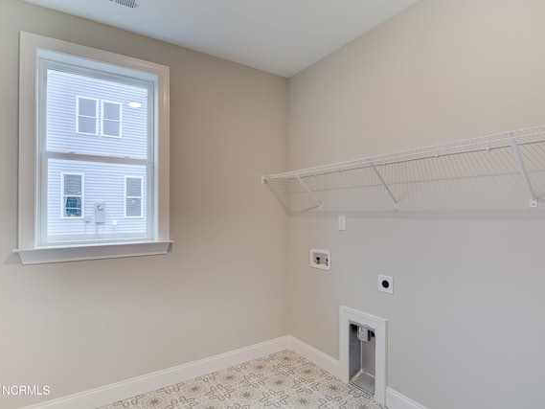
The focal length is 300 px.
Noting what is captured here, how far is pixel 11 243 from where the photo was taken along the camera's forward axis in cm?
178

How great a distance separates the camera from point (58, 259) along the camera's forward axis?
1.89 metres

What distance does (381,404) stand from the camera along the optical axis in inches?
79.4

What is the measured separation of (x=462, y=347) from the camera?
65.6 inches

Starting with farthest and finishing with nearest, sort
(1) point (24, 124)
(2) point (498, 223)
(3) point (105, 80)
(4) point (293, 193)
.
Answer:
1. (4) point (293, 193)
2. (3) point (105, 80)
3. (1) point (24, 124)
4. (2) point (498, 223)

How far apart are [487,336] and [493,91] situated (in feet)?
4.13

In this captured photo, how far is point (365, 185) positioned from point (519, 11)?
3.89ft

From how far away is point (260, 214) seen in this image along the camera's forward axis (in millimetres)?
2757

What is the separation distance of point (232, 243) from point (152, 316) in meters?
0.82

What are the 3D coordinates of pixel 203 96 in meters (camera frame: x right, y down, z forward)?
(-0.56, -0.88, 2.45)

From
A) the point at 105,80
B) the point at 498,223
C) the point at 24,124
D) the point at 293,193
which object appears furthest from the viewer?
the point at 293,193

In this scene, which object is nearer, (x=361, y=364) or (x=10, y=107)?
(x=10, y=107)

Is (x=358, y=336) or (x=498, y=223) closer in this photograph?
(x=498, y=223)

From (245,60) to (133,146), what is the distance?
1189 millimetres

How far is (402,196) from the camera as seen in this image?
76.5 inches

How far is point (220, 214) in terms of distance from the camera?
99.9 inches

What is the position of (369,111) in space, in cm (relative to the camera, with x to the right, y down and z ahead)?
(69, -67, 217)

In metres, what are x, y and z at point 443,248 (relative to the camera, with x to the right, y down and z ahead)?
(0.98, 0.25, 1.74)

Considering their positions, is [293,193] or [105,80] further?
[293,193]

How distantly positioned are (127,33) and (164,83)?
403 mm

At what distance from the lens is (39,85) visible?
1.92 metres

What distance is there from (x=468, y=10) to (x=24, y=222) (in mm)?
2806

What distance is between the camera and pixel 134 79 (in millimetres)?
2263
